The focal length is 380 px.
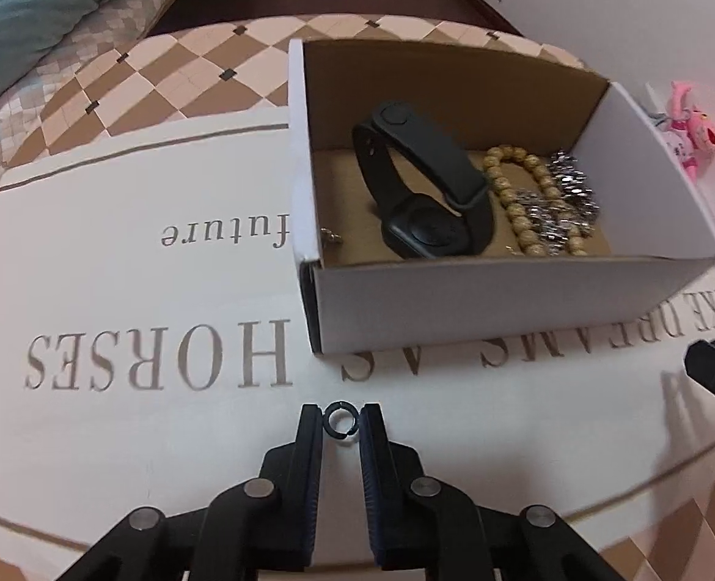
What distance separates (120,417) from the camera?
130 millimetres

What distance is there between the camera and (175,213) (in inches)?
6.98

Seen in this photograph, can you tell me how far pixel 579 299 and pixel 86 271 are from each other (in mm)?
230

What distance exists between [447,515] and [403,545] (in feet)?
0.036

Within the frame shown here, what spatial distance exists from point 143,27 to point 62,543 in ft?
2.068

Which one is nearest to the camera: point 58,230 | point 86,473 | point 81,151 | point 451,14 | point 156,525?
point 156,525

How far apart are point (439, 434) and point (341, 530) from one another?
0.053 meters

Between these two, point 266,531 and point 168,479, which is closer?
point 266,531

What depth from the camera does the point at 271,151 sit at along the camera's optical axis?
0.199 m

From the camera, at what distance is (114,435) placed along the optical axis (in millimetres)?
126

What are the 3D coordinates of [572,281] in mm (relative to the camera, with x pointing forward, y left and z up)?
(109, -70, 4)

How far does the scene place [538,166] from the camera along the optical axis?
0.649 ft

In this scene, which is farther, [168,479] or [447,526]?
[168,479]

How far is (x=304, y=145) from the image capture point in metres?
0.103

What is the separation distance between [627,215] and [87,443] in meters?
0.295

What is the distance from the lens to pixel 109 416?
0.129 m

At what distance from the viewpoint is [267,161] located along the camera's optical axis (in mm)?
195

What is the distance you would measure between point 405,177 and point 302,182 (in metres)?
0.110

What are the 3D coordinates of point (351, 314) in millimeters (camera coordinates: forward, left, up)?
(112, 2, -7)

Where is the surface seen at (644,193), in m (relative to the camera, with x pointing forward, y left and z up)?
(0.152, -0.153, 0.055)

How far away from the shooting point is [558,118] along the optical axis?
7.26 inches

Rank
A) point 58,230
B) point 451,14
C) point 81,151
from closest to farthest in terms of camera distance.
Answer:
point 58,230, point 81,151, point 451,14

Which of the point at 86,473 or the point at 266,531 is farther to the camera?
the point at 86,473
